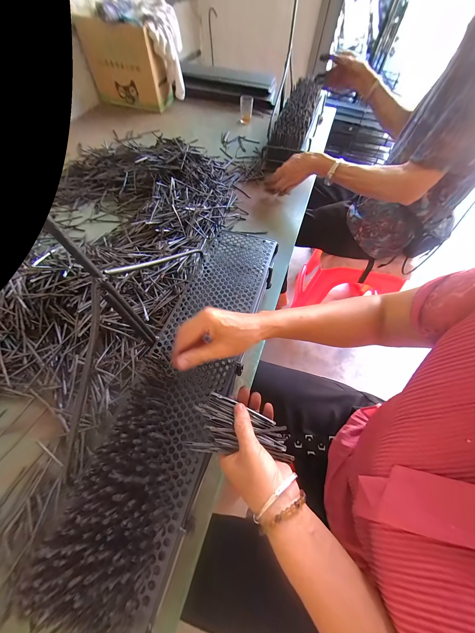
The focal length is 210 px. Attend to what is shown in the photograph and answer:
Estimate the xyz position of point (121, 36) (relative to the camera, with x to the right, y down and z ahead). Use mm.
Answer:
(-448, -1086, 827)

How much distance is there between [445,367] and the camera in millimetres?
207

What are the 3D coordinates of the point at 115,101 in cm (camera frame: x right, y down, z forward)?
(-59.5, -104.8, 104.3)

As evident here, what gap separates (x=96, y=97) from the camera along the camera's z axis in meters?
1.047

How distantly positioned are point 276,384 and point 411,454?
255 millimetres

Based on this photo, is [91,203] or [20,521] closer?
[20,521]

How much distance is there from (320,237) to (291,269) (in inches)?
24.04

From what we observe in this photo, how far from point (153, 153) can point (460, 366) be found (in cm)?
85.3

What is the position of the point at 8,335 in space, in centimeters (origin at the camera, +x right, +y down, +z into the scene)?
(-46.4, 3.9, 43.3)

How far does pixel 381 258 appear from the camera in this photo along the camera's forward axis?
0.732 metres

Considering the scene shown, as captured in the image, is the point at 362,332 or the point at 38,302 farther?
the point at 38,302

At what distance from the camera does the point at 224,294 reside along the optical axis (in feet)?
1.652

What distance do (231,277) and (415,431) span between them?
0.419m

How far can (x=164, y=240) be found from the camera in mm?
560

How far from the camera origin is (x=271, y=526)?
0.666 ft

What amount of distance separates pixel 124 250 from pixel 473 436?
0.623 meters

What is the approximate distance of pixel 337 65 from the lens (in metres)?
0.766

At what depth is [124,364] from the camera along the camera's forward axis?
407 millimetres

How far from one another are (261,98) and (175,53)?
1.367 ft

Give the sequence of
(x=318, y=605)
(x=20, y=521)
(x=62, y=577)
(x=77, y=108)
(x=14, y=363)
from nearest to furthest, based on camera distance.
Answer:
(x=318, y=605)
(x=62, y=577)
(x=20, y=521)
(x=14, y=363)
(x=77, y=108)

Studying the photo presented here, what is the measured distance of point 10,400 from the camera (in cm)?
38.8

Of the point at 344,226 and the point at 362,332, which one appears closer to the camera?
the point at 362,332

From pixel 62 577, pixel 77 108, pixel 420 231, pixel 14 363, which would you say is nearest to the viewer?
pixel 62 577
